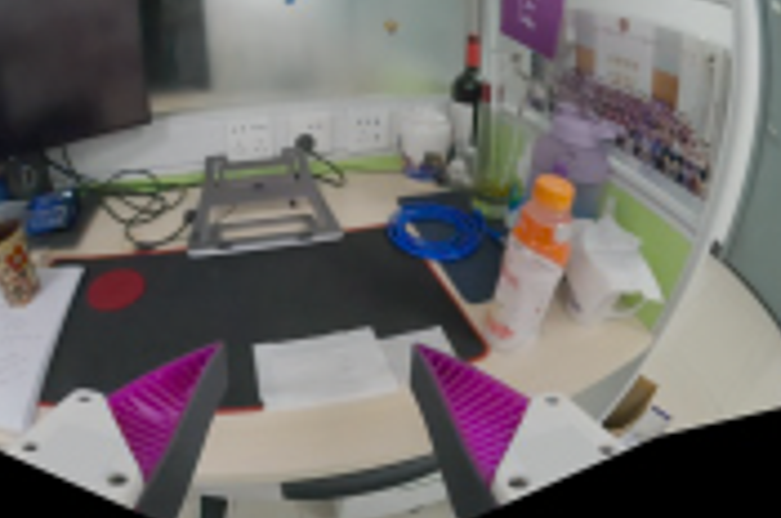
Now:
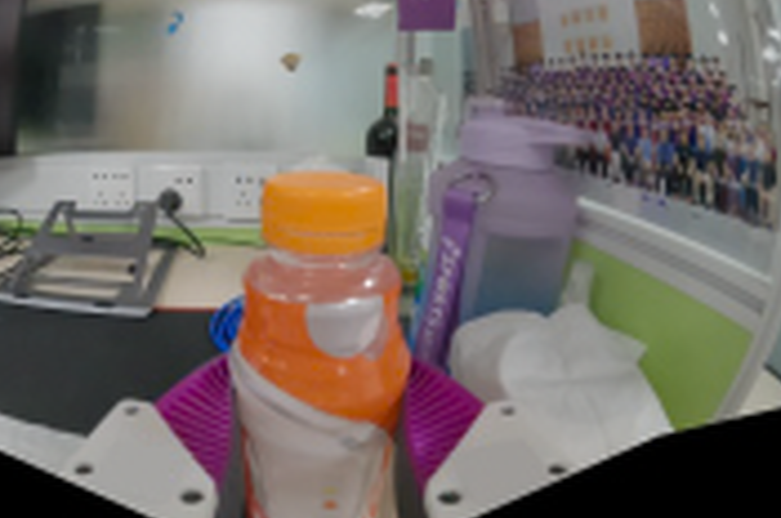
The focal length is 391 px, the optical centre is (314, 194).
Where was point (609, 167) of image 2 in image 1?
[625, 145]
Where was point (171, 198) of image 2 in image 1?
[306, 141]
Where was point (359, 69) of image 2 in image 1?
[441, 31]
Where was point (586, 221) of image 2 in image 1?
[612, 171]
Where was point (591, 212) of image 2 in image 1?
[614, 166]
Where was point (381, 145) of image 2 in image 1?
[466, 94]
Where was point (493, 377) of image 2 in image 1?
[579, 248]
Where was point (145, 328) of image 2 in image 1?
[345, 248]
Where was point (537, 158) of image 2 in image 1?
[593, 142]
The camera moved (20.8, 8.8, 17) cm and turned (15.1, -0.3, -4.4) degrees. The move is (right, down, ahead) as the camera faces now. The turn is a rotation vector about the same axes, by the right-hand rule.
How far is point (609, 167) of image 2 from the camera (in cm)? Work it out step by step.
Match in image 1: (625, 145)
Lens distortion: too large to triangulate
Estimated depth ≈ 21.1 cm
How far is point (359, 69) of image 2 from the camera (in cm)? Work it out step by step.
Match in image 1: (441, 31)
Lens distortion: too large to triangulate
Estimated depth ≈ 60.6 cm
